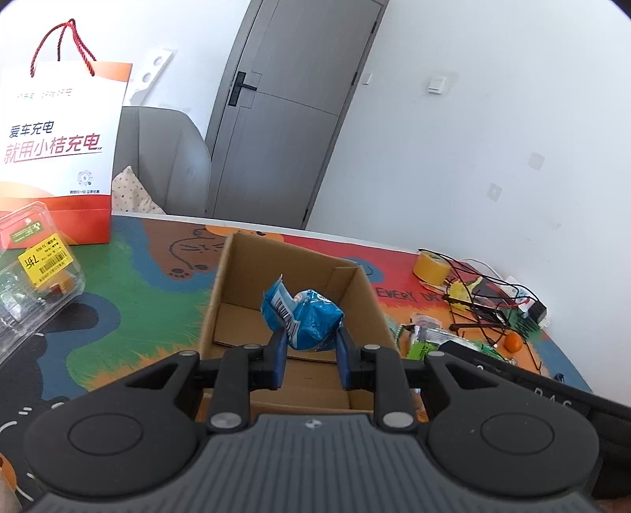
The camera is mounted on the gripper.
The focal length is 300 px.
Who is nearer to the camera, the point at x=64, y=233 or the point at x=517, y=357? Reply in plain English. Of the point at x=64, y=233 and the point at x=517, y=357, the one in front from the camera's view is the point at x=64, y=233.
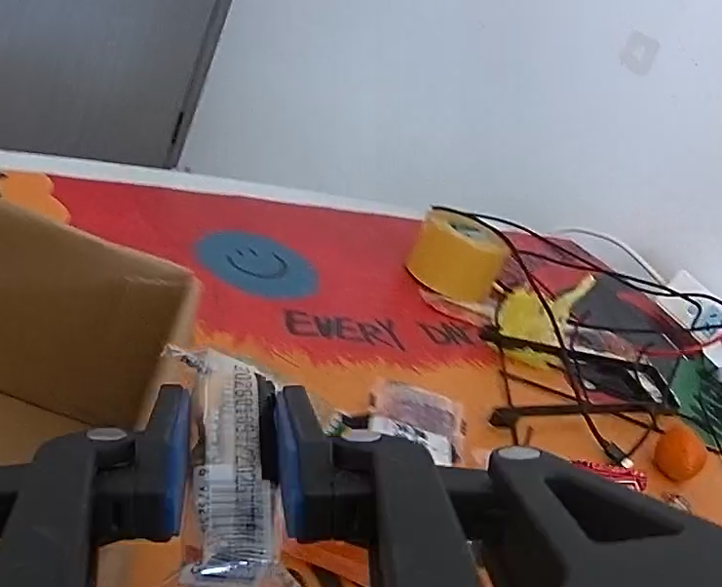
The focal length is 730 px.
Who is nearer to the camera, the point at x=517, y=352 or the point at x=317, y=176? Reply in plain English. Of the point at x=517, y=352 and the point at x=317, y=176, the one in front from the camera's view is the point at x=517, y=352.
